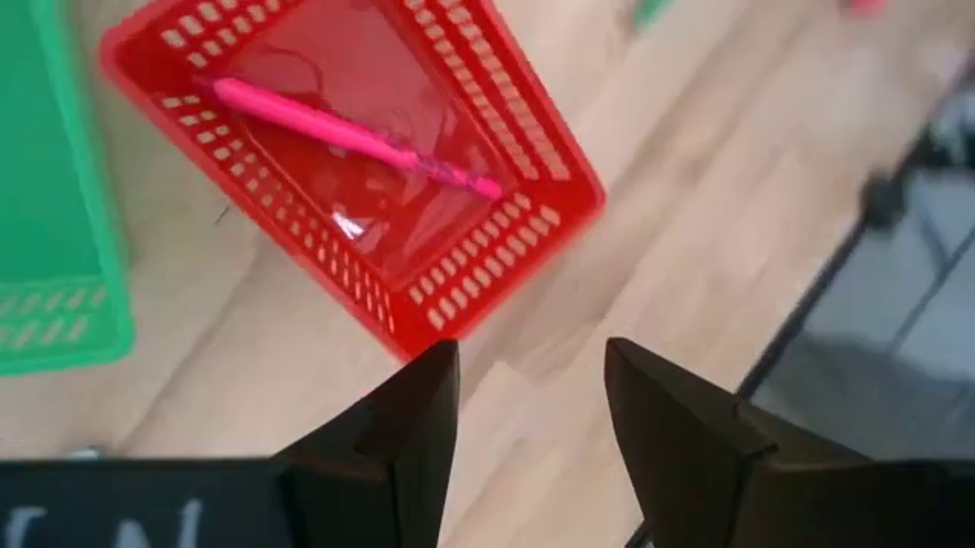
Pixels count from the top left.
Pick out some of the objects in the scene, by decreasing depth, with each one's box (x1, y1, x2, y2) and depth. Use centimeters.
red plastic basket: [102, 0, 603, 359], 24.8 cm
pink pen: [212, 78, 503, 199], 19.0 cm
green plastic basket: [0, 0, 134, 374], 18.7 cm

